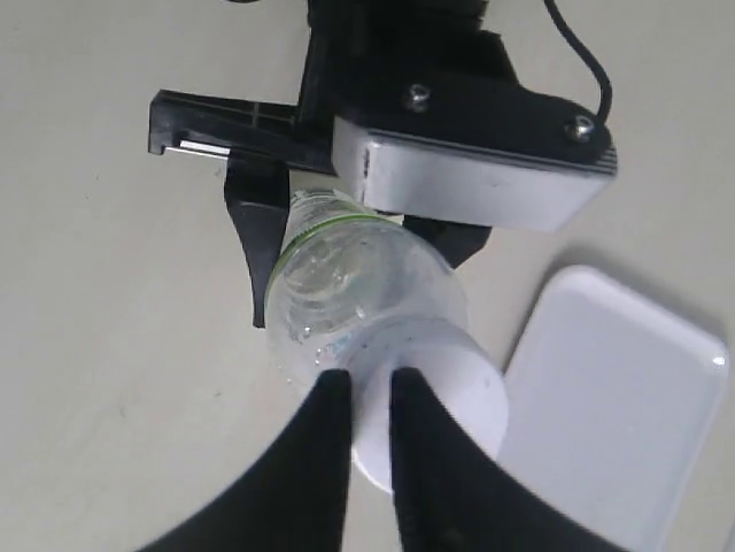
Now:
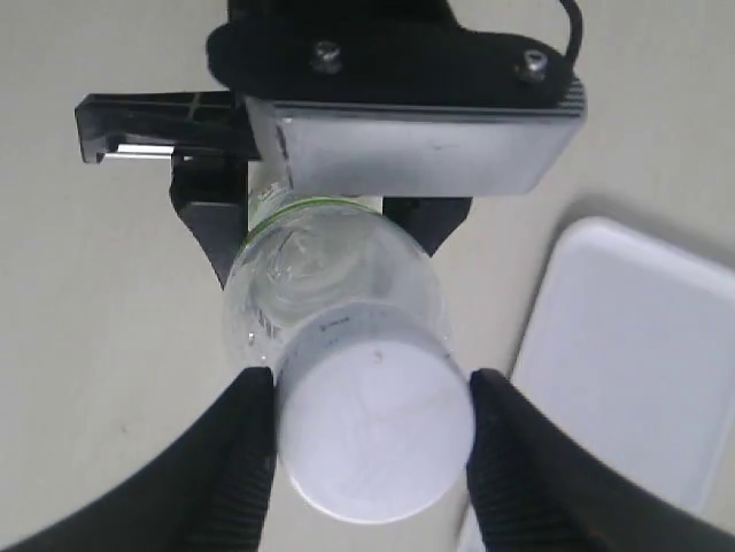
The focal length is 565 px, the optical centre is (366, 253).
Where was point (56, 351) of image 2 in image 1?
[68, 327]
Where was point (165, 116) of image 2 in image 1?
[230, 121]
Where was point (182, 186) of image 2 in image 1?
[234, 186]
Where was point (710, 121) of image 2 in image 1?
[698, 191]
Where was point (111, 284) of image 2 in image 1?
[130, 270]
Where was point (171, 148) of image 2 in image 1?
[228, 150]
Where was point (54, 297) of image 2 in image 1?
[74, 275]
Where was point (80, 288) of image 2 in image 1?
[101, 269]
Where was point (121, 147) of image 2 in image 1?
[182, 143]
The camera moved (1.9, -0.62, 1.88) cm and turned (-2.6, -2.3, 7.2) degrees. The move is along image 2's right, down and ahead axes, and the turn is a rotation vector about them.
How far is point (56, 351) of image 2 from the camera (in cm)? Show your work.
Match in image 1: (68, 327)
Lens distortion: small
Without the rotation = (68, 327) rotated by (2.6, 2.3, -7.2) degrees = (108, 334)
Shift in x = 108 - 56 = 52 px
Pixels from centre = 108 - 366 = -258 px
Depth = (focal length * move right - pixels from centre * move ahead) / shift = (565 * 1.9 - (-258) * 1.88) / 52 = (1073.5 - (-485.04)) / 52 = 1558.54 / 52 = 30.0 cm
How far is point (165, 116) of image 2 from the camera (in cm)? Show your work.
Match in image 1: (230, 121)
Lens distortion: small
Without the rotation = (230, 121) rotated by (2.6, 2.3, -7.2) degrees = (235, 112)
Shift in x = 235 - 165 = 70 px
Pixels from centre = 235 - 366 = -131 px
Depth = (focal length * move right - pixels from centre * move ahead) / shift = (565 * 1.9 - (-131) * 1.88) / 70 = (1073.5 - (-246.28)) / 70 = 1319.78 / 70 = 18.9 cm
